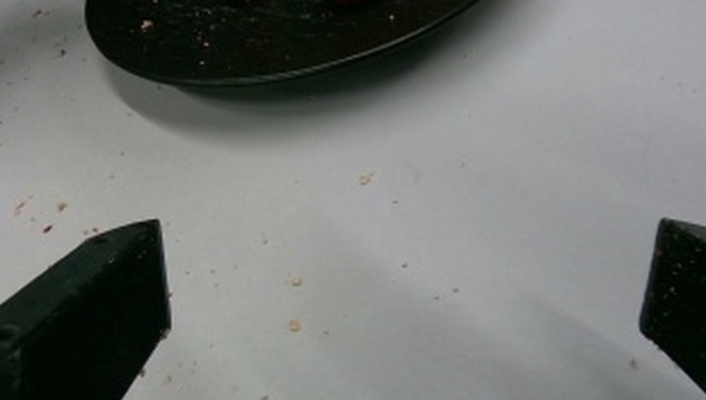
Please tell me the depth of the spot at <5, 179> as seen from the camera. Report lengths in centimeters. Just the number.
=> 20.1
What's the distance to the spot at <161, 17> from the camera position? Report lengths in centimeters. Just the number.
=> 22.0
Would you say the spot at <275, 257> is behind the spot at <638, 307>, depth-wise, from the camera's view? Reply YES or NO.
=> YES
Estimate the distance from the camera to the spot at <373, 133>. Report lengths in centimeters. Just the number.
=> 17.2
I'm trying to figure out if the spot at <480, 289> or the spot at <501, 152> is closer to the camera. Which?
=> spot at <480, 289>
